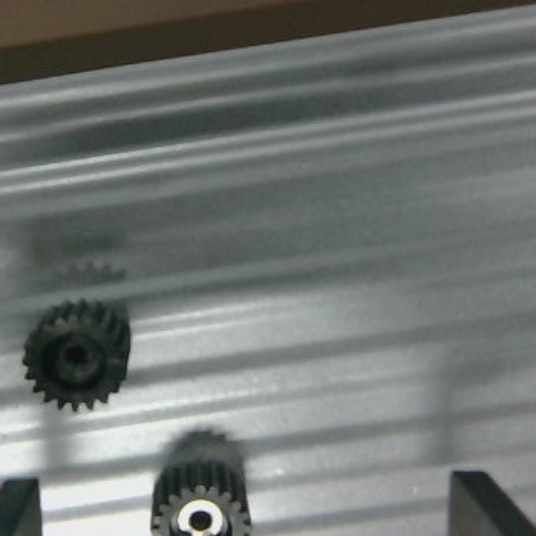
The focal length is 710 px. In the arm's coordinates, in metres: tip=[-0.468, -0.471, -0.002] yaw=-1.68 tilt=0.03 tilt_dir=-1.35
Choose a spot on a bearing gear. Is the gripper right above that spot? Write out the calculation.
Bearing gear: at (201, 522)
Where the gripper would land: (240, 495)
Offset right in the picture ≈ -0.009 m
Offset up in the picture ≈ -0.001 m
Picture right, in the arm's axes = (cos(yaw), sin(yaw)) = (cos(-1.68), sin(-1.68)) = (-0.109, -0.994)
Picture up, in the arm's axes = (-sin(yaw), cos(yaw)) = (0.994, -0.109)
Move = offset right × picture right + offset up × picture up = -0.009 × (-0.109, -0.994) + (-0.001) × (0.994, -0.109) = (0.000, 0.009) m
New position = tip + move = (-0.468, -0.471) + (0.000, 0.009) = (-0.468, -0.462) m
Distance to move = √(0.000² + 0.009²) = 0.009 m
Lined up (within 0.02 m)? 0.009 < 0.02, so yes
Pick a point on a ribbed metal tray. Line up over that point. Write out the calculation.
Ribbed metal tray: at (385, 178)
Where the gripper would land: (240, 495)
Offset right in the picture ≈ 0.030 m
Offset up in the picture ≈ 0.071 m
Picture right, in the arm's axes = (cos(yaw), sin(yaw)) = (cos(-1.68), sin(-1.68)) = (-0.109, -0.994)
Picture up, in the arm's axes = (-sin(yaw), cos(yaw)) = (0.994, -0.109)
Move = offset right × picture right + offset up × picture up = 0.030 × (-0.109, -0.994) + 0.071 × (0.994, -0.109) = (0.067, -0.038) m
New position = tip + move = (-0.468, -0.471) + (0.067, -0.038) = (-0.401, -0.509) m
Distance to move = √(0.067² + (-0.038)²) = 0.077 m
Lined up before moving (within 0.02 m)? 0.077 ≥ 0.02, so no
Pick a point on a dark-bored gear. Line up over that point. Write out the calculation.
Dark-bored gear: at (75, 354)
Where the gripper would land: (240, 495)
Offset right in the picture ≈ -0.034 m
Offset up in the picture ≈ 0.036 m
Picture right, in the arm's axes = (cos(yaw), sin(yaw)) = (cos(-1.68), sin(-1.68)) = (-0.109, -0.994)
Picture up, in the arm's axes = (-sin(yaw), cos(yaw)) = (0.994, -0.109)
Move = offset right × picture right + offset up × picture up = -0.034 × (-0.109, -0.994) + 0.036 × (0.994, -0.109) = (0.039, 0.030) m
New position = tip + move = (-0.468, -0.471) + (0.039, 0.030) = (-0.429, -0.441) m
Distance to move = √(0.039² + 0.030²) = 0.049 m
Lined up before moving (within 0.02 m)? 0.049 ≥ 0.02, so no
